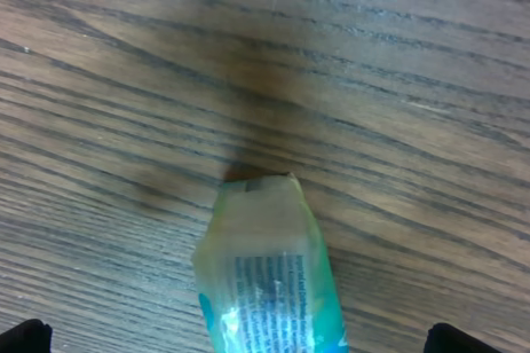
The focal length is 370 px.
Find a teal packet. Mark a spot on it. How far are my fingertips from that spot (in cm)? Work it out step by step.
Where the fingertips would meet: at (246, 341), depth ≈ 9.5 cm
Teal packet: at (269, 304), depth ≈ 8.3 cm
Forward = object depth − fingertip depth = 8.3 − 9.5 = -1.2 cm
Right of the fingertips ≈ 0.5 cm
Down from the fingertips ≈ -1.2 cm
Total distance = √(forward² + right² + down²) = √((-1.2)² + 0.5² + (-1.2)²) = 1.8 cm
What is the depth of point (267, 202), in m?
0.103
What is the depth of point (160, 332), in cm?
14.5
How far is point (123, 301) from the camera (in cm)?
14.2
